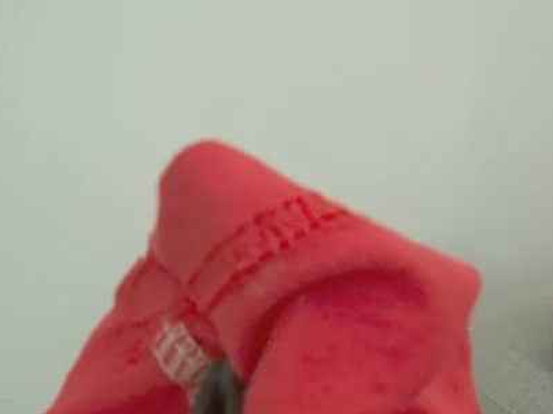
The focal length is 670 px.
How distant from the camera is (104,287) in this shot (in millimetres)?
686

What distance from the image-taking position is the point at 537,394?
53.7 centimetres

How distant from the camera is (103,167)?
2.109 feet

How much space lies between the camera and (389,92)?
785mm

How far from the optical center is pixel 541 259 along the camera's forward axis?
1.048 m

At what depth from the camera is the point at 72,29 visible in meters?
0.590

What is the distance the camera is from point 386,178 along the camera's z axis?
828 millimetres

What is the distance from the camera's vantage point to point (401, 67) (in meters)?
0.781

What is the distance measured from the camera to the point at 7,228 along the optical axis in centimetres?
61.2
